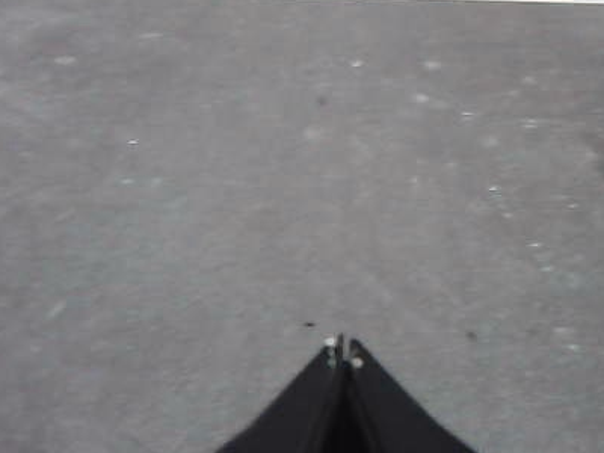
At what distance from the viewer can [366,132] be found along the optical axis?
1.528 feet

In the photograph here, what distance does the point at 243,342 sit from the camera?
0.30 m

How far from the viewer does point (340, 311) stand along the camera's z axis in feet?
1.03

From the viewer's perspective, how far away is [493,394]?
274mm

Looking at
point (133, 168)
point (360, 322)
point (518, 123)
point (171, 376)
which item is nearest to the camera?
point (171, 376)

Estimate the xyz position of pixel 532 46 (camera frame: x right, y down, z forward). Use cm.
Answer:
(20.8, -16.4, 61.0)

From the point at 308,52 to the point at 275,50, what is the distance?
0.093 ft

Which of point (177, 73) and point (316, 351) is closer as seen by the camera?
point (316, 351)

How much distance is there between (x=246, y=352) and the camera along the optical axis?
294 millimetres

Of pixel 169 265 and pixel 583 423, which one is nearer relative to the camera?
pixel 583 423

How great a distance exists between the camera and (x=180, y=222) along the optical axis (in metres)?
0.38

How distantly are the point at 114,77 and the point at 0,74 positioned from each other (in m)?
0.09

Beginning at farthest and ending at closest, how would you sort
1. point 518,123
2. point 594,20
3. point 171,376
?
point 594,20, point 518,123, point 171,376

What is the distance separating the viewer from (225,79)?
539 millimetres

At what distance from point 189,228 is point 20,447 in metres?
0.14

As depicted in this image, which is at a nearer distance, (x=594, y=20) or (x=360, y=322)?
(x=360, y=322)

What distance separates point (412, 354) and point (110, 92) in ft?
1.08

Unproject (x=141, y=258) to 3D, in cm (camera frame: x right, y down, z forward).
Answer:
(-8.0, 1.6, 34.9)

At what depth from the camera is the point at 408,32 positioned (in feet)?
2.09

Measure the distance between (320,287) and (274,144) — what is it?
150 millimetres

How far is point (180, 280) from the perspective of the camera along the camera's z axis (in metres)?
0.34

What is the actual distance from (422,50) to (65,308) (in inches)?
15.63

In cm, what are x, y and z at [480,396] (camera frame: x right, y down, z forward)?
(7.2, 6.9, 27.3)
